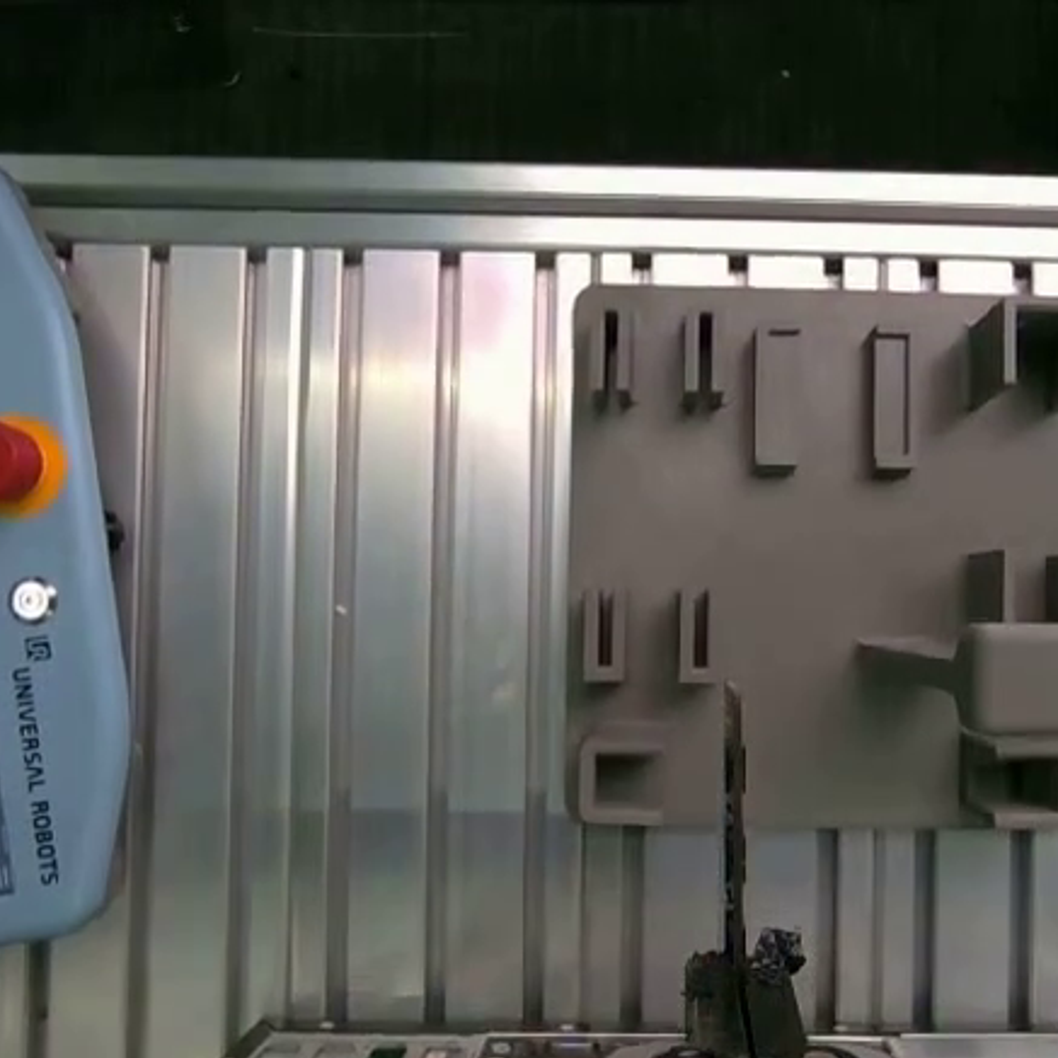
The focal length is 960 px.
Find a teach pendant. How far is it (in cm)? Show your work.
Pixel: (3, 533)
Edges: (16, 190), (16, 940)
Size in pixels = 940 - 190 = 750 px
Real size ≈ 27.9 cm
Distance = focal length × real size / size in pixels = 960 × 27.9 / 750 = 35.7 cm
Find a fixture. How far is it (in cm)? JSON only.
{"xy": [826, 560], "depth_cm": 38.6}
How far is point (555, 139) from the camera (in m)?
1.203
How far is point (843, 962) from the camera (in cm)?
38.9
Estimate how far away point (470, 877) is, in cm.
38.6
